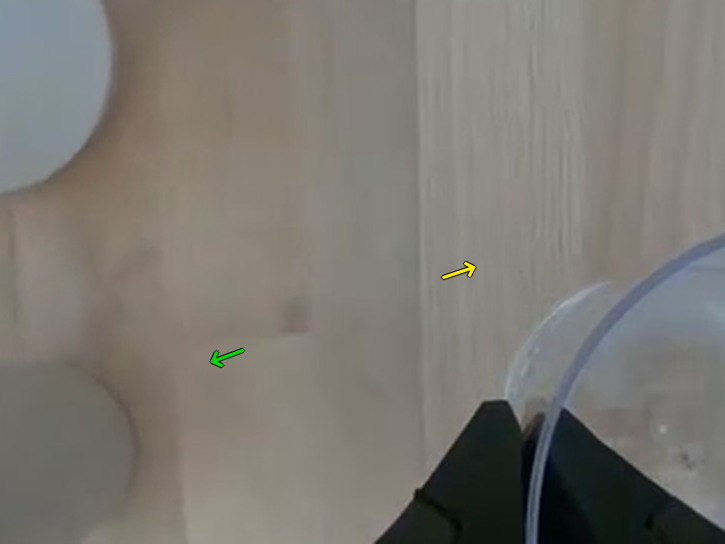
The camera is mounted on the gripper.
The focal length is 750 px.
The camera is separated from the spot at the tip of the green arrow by 25 centimetres.
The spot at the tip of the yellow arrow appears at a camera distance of 19 centimetres.
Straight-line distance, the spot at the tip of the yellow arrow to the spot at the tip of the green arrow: 10 centimetres.
